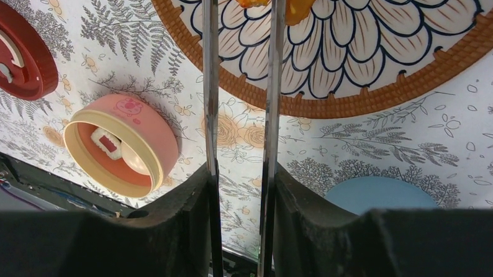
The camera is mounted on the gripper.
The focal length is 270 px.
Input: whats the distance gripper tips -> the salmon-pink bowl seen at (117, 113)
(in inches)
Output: Approximately 6.4 in.
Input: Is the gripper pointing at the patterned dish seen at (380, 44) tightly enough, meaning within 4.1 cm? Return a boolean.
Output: False
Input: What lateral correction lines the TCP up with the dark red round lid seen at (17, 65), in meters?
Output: 0.253 m to the left.
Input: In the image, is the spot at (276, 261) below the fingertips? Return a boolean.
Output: True.
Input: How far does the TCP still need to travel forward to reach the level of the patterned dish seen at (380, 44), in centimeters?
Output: Approximately 6.4 cm.
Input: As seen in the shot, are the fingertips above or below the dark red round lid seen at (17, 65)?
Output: Below.
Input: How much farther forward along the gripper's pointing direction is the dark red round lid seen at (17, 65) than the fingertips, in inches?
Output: Approximately 6.5 in.
